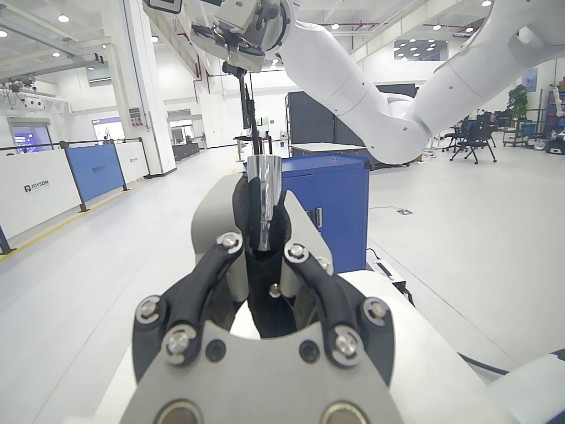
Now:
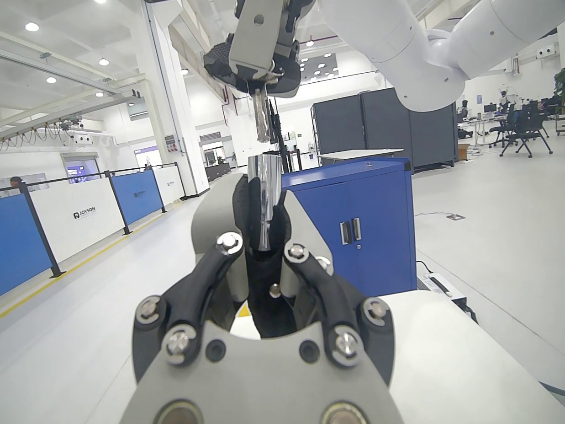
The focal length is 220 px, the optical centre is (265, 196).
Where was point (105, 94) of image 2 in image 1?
[63, 55]
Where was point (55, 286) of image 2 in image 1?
[4, 263]
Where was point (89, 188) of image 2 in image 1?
[42, 159]
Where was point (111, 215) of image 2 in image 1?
[66, 190]
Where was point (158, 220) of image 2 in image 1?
[119, 198]
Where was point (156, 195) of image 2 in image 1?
[118, 172]
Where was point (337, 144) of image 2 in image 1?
[308, 135]
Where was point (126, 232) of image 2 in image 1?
[83, 209]
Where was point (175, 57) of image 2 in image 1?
[145, 23]
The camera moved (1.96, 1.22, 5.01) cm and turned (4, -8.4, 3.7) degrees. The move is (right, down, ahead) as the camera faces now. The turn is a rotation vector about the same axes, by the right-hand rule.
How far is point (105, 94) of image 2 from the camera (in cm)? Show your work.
Match in image 1: (63, 55)
Lens distortion: too large to triangulate
Estimated depth ≈ 534.0 cm
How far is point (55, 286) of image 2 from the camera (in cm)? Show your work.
Match in image 1: (4, 263)
Lens distortion: too large to triangulate
Estimated depth ≈ 227.3 cm
